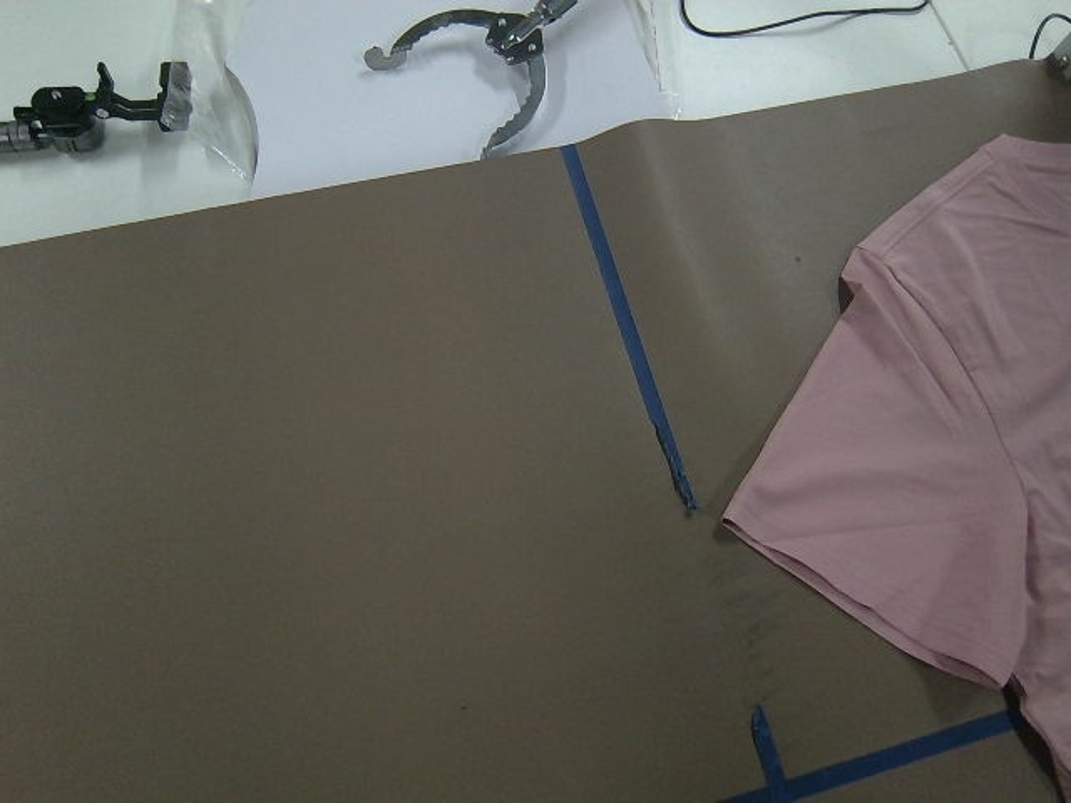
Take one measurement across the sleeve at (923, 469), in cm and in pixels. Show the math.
True size ≈ 14.7 cm
Edges: (790, 404), (1024, 519)
Apparent size = √((1024 − 790)² + (519 − 404)²) = 261 px
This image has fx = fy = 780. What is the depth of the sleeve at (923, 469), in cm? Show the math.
Distance = focal length × true size ÷ apparent size = 780 × 14.7 ÷ 261 = 43.9 cm
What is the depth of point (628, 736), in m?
0.395
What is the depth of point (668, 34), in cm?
68.8
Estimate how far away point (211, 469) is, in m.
0.430
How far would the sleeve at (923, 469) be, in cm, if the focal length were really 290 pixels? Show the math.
Distance = focal length × true size ÷ apparent size = 290 × 14.7 ÷ 261 = 16.3 cm
